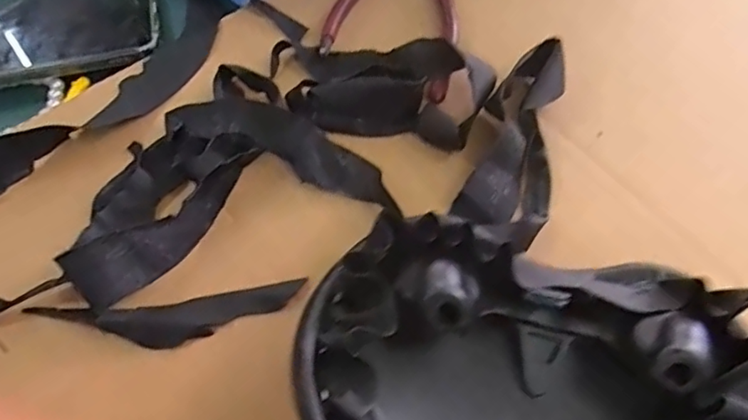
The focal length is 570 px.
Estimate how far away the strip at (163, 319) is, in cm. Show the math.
Endpoints: (21, 310), (307, 280)
True size ≈ 12.9 cm
Size in pixels = √((307 - 21)² + (310 - 280)²) = 288 px
Distance from the camera = focal length × true size / size in pixels = 570 × 12.9 / 288 = 25.5 cm
